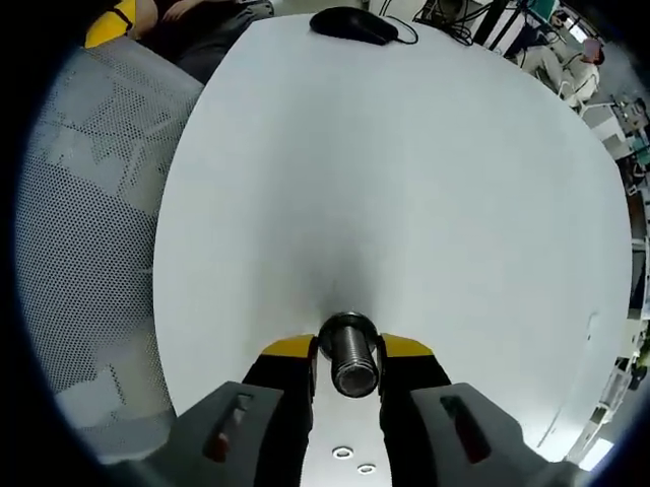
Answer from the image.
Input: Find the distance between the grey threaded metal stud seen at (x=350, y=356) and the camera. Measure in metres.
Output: 0.078
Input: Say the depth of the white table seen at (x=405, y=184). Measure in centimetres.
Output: 15.2
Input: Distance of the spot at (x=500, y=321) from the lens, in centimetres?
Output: 14.1
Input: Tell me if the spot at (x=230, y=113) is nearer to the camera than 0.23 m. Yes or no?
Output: Yes.
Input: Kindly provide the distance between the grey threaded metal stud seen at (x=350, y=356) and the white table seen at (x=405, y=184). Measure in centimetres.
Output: 12.6
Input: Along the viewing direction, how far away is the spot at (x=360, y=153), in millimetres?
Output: 155
